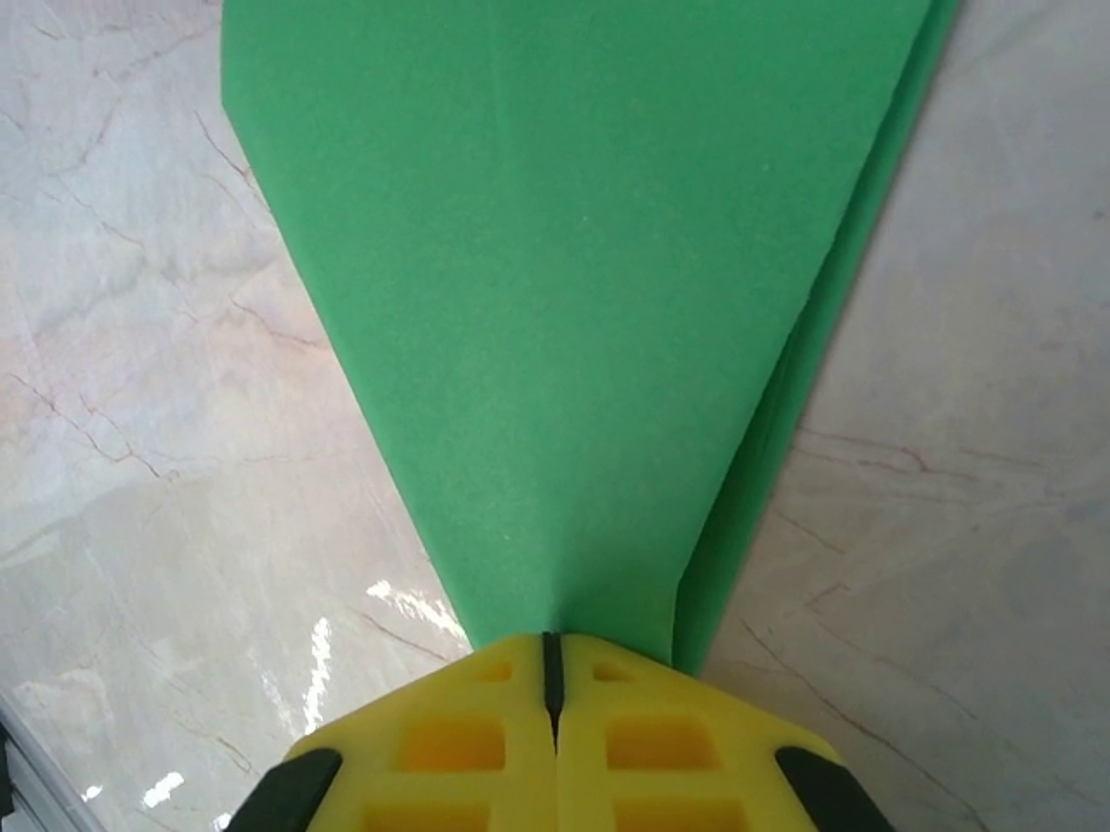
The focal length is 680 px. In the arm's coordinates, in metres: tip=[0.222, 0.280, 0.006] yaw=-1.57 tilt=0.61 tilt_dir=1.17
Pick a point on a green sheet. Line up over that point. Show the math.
Green sheet: pixel (576, 224)
Going straight down, the gripper lands at: (566, 666)
Offset right in the picture ≈ 0.003 m
Offset up in the picture ≈ 0.059 m
Picture right, in the arm's axes = (cos(yaw), sin(yaw)) = (cos(-1.57), sin(-1.57)) = (0.001, -1.000)
Picture up, in the arm's axes = (-sin(yaw), cos(yaw)) = (1.000, 0.001)
Move = offset right * picture right + offset up * picture up = 0.003 * (0.001, -1.000) + 0.059 * (1.000, 0.001) = (0.059, -0.003) m
Goal = tip + move = (0.222, 0.280) + (0.059, -0.003) = (0.281, 0.277) m
Length of the move = sqrt(0.059^2 + (-0.003)^2) = 0.059 m
Lined up before moving (within 0.02 m)? 0.059 >= 0.02, so no
